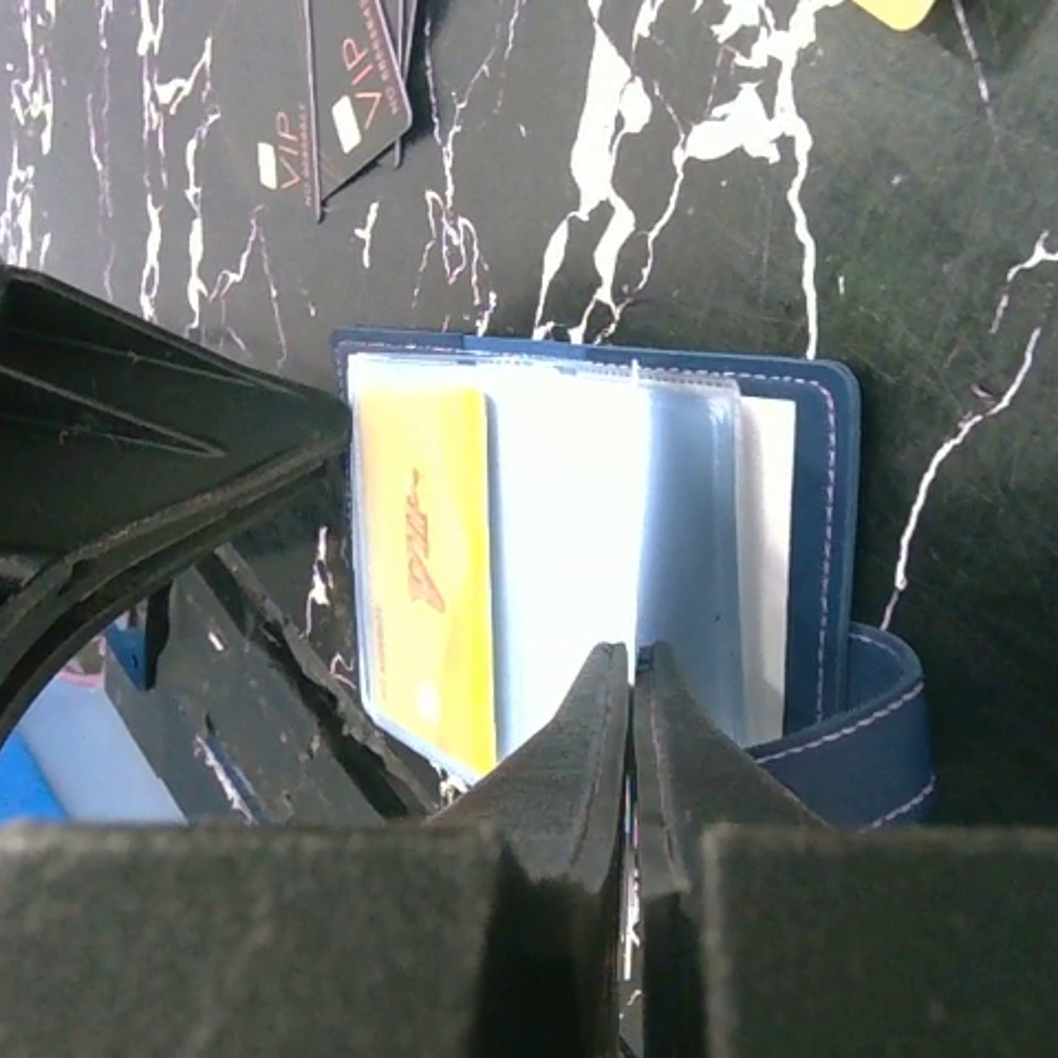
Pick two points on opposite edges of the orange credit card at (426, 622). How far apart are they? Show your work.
True size ≈ 8.5 cm
Edge pixels: (420, 389), (430, 751)
Size in the image = sqrt((430 - 420)^2 + (751 - 389)^2) = 362 px
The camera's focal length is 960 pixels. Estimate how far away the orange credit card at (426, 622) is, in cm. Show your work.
Distance = focal length * true size / size in the image = 960 * 8.5 / 362 = 22.5 cm
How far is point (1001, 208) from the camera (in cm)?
12.9
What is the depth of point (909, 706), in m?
0.142
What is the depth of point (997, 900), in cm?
3.2
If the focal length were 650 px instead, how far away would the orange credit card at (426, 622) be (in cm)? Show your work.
Distance = focal length * true size / size in the image = 650 * 8.5 / 362 = 15.3 cm
